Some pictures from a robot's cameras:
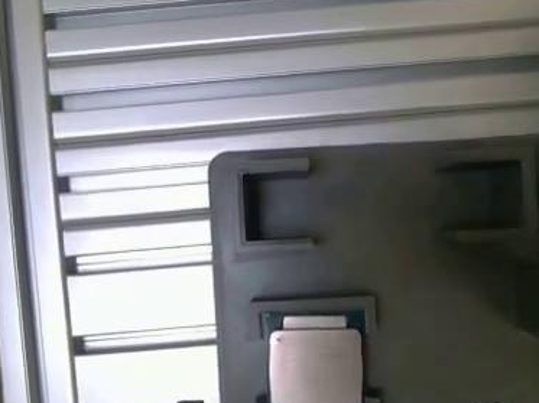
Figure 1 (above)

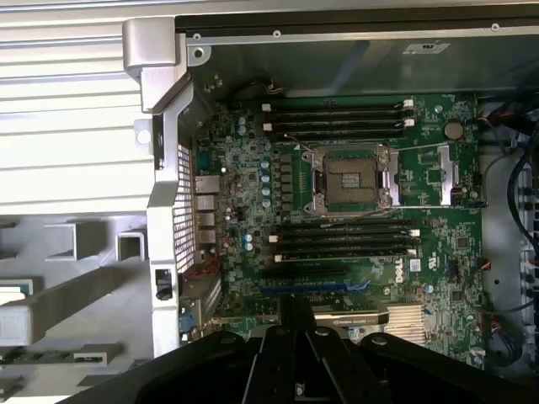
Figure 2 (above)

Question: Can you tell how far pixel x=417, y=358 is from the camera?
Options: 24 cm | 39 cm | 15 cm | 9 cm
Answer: 9 cm

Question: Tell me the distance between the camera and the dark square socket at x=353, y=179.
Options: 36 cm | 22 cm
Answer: 36 cm

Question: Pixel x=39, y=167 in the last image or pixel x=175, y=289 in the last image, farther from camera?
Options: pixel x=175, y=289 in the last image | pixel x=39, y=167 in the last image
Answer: pixel x=39, y=167 in the last image

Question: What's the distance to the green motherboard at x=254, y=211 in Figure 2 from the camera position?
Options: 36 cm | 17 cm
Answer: 36 cm

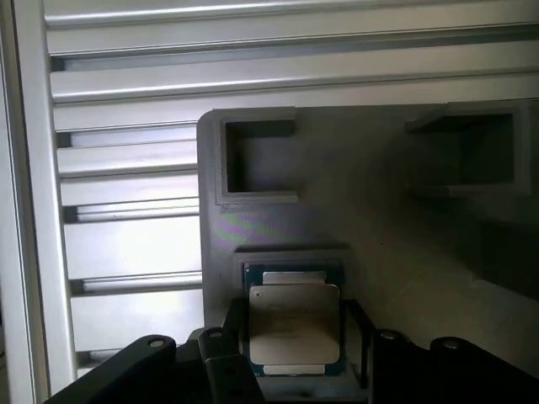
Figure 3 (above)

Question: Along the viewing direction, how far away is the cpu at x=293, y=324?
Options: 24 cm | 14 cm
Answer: 14 cm

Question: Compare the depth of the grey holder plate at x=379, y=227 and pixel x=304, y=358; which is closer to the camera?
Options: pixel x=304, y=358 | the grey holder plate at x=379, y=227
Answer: pixel x=304, y=358

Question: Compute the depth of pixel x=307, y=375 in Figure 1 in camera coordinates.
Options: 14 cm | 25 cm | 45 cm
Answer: 25 cm

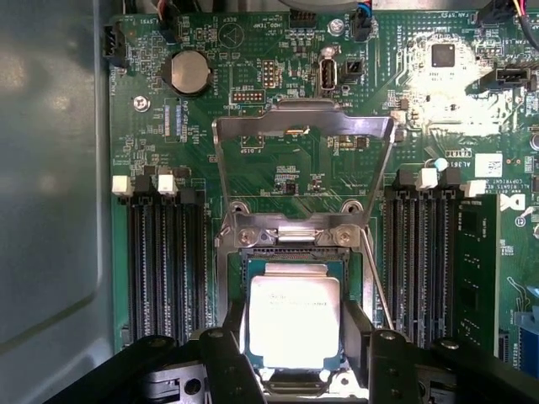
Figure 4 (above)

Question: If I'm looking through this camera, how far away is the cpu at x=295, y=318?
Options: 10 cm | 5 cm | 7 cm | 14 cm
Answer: 14 cm

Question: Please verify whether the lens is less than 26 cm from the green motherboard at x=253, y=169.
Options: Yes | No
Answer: Yes

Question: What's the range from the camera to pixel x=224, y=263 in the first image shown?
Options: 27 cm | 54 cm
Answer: 27 cm

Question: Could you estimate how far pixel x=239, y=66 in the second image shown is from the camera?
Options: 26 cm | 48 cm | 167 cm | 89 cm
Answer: 26 cm

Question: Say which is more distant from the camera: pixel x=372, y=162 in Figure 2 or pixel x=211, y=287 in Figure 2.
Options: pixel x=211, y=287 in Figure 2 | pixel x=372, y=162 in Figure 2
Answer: pixel x=372, y=162 in Figure 2

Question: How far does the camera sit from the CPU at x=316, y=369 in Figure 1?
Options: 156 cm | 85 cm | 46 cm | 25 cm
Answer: 25 cm

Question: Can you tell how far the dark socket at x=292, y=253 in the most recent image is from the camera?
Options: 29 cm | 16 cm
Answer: 16 cm

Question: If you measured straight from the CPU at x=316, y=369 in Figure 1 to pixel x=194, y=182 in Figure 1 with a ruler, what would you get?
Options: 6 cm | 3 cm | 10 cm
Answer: 10 cm

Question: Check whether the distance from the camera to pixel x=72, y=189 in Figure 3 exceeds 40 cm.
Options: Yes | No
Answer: No

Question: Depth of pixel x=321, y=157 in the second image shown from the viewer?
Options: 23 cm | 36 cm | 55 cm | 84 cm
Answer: 36 cm

